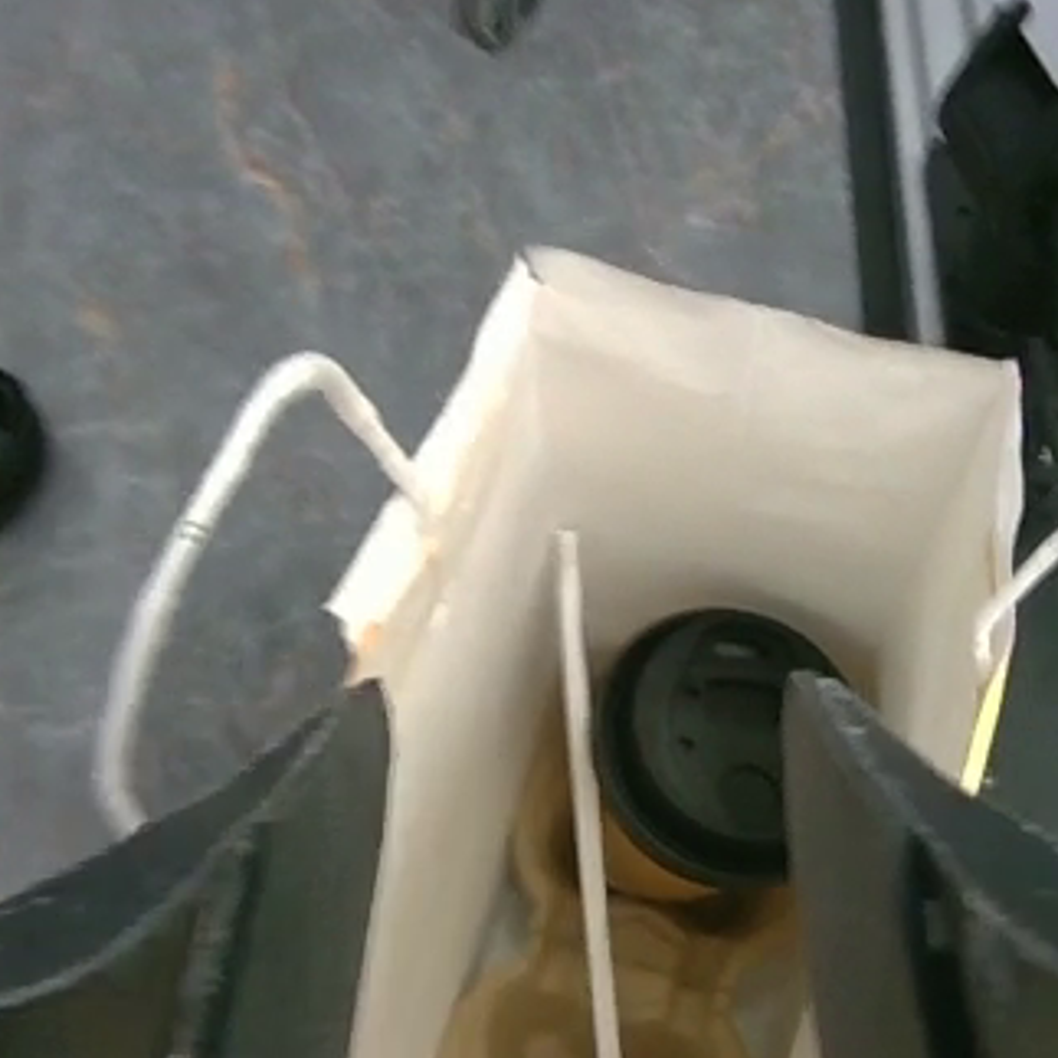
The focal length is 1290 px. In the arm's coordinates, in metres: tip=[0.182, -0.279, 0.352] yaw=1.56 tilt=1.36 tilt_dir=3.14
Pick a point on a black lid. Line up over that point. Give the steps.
Black lid: at (692, 702)
Going straight down, the gripper lands at: (644, 1043)
Gap right in the picture ≈ 0.018 m
Gap up in the picture ≈ 0.086 m
Picture right, in the arm's axes = (cos(yaw), sin(yaw)) = (cos(1.56), sin(1.56)) = (0.011, 1.000)
Picture up, in the arm's axes = (-sin(yaw), cos(yaw)) = (-1.000, 0.011)
Move = gap right · picture right + gap up · picture up = 0.018 · (0.011, 1.000) + 0.086 · (-1.000, 0.011) = (-0.086, 0.019) m
Goal = tip + move = (0.182, -0.279) + (-0.086, 0.019) = (0.096, -0.260) m
Distance to move = √((-0.086)² + 0.019²) = 0.088 m
Lined up already (within 0.02 m)? 0.088 ≥ 0.02, so no
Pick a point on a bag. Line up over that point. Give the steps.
Bag: at (787, 466)
Going straight down, the gripper lands at: (644, 1043)
Gap right in the picture ≈ 0.043 m
Gap up in the picture ≈ 0.115 m
Picture right, in the arm's axes = (cos(yaw), sin(yaw)) = (cos(1.56), sin(1.56)) = (0.011, 1.000)
Picture up, in the arm's axes = (-sin(yaw), cos(yaw)) = (-1.000, 0.011)
Move = gap right · picture right + gap up · picture up = 0.043 · (0.011, 1.000) + 0.115 · (-1.000, 0.011) = (-0.115, 0.044) m
Goal = tip + move = (0.182, -0.279) + (-0.115, 0.044) = (0.067, -0.235) m
Distance to move = √((-0.115)² + 0.044²) = 0.123 m
Lined up already (within 0.02 m)? 0.123 ≥ 0.02, so no
